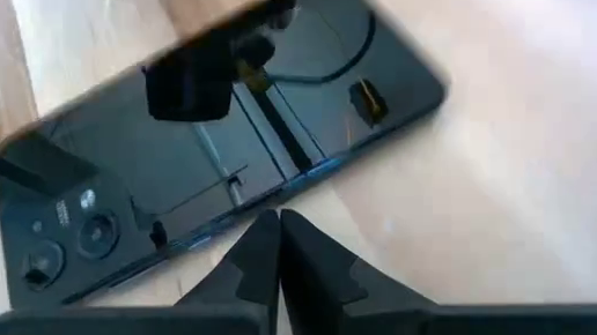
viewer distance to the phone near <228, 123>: 12.5 cm
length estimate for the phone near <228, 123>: 14.9 cm
